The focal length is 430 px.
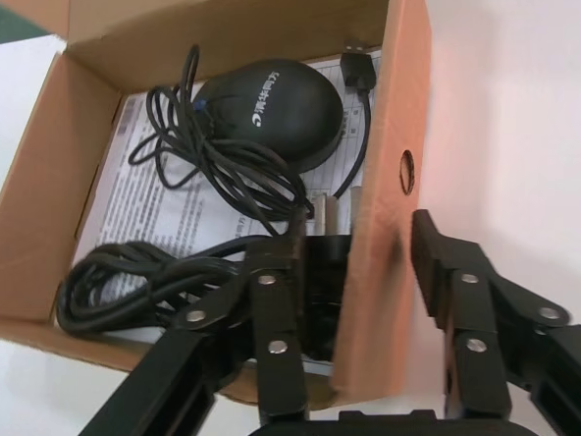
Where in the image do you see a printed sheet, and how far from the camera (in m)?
(150, 197), 0.274 m

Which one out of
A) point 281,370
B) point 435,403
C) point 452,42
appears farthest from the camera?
point 452,42

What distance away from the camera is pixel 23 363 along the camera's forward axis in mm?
298

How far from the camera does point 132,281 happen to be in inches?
10.20

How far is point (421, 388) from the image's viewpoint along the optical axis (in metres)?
0.164

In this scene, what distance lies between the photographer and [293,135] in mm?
191

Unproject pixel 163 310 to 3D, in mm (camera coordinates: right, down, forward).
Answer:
(-61, 45, 217)

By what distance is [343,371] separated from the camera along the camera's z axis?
0.404ft

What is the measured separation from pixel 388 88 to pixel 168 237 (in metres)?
0.164

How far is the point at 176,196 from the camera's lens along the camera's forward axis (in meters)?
0.262

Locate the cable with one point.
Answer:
(146, 285)

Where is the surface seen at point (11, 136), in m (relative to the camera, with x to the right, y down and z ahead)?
(-0.237, -0.070, 0.392)

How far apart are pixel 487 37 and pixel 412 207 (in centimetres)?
9.1

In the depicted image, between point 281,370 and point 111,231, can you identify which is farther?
point 111,231

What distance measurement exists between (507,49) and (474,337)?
0.150 metres

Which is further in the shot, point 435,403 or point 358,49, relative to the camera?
point 358,49

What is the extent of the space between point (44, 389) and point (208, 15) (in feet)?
0.794

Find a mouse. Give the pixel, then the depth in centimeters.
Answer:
[267, 105], 19.4 centimeters

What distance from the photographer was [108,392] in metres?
0.251

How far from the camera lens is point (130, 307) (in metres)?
0.221
